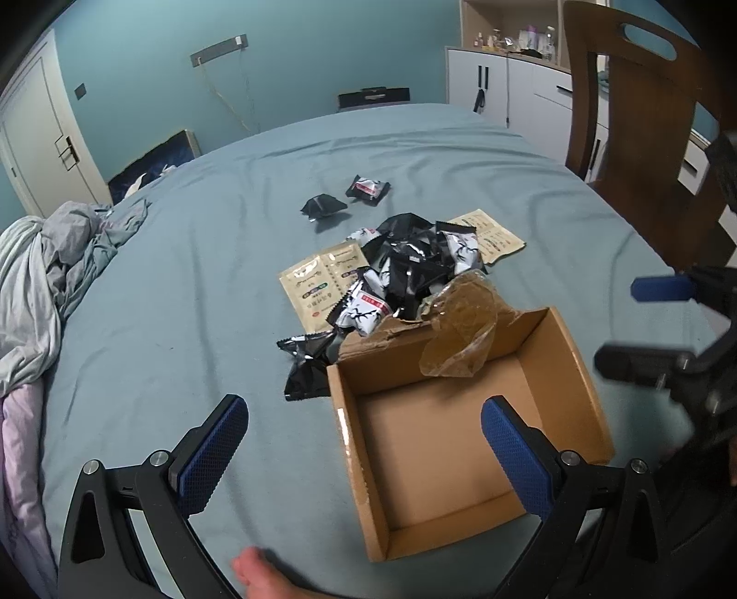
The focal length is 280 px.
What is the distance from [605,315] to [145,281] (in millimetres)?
678

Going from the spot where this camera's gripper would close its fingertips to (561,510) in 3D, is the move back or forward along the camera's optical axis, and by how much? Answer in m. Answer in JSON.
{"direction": "back", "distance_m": 0.086}

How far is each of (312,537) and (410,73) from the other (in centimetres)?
204.4

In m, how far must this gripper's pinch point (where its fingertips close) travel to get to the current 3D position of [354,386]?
0.091

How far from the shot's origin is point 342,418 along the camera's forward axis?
0.531 feet

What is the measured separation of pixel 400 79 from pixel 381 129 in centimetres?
123.5

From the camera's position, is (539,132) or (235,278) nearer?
(235,278)

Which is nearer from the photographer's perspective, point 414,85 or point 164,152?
point 164,152

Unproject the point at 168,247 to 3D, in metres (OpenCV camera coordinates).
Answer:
(-0.361, -0.125, 0.420)

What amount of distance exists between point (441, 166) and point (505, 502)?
1.709 ft

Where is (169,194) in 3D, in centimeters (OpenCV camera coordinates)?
(-52.3, -32.3, 57.9)

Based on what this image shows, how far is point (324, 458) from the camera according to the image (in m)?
0.214

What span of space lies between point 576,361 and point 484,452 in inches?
4.19

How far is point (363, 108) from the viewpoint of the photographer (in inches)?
52.64

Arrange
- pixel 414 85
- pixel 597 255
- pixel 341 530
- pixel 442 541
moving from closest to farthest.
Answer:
pixel 442 541 → pixel 341 530 → pixel 597 255 → pixel 414 85

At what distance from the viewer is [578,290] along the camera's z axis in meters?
0.281

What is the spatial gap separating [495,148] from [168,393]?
73.5 centimetres

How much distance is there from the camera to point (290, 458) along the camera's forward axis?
8.46 inches

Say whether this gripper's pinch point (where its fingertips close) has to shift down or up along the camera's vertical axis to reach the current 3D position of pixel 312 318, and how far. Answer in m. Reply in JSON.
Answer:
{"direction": "up", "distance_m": 0.031}

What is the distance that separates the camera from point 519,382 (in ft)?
0.766

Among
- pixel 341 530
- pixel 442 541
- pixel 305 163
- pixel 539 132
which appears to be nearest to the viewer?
pixel 442 541

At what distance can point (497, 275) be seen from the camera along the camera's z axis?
30.7 cm

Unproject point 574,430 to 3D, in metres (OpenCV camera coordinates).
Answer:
(0.162, 0.089, 0.163)

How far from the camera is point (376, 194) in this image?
15.66 inches

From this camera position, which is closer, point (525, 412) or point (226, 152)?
point (525, 412)

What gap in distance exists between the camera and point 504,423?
0.089 metres

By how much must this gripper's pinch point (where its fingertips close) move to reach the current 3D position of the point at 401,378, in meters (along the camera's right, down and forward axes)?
(0.029, 0.015, 0.092)
